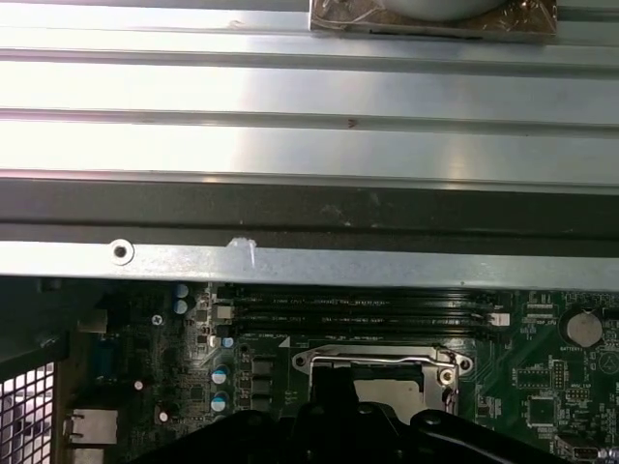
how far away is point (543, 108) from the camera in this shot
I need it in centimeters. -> Looks like 25.0 cm.
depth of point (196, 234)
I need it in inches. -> Close to 2.8 in.
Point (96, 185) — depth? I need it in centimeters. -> Point (96, 185) sits about 7.2 cm away.
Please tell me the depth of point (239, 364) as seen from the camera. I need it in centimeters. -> About 21.7 cm from the camera.
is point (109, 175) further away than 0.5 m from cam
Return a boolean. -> false
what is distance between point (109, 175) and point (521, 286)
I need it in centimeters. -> Approximately 24.5 cm.
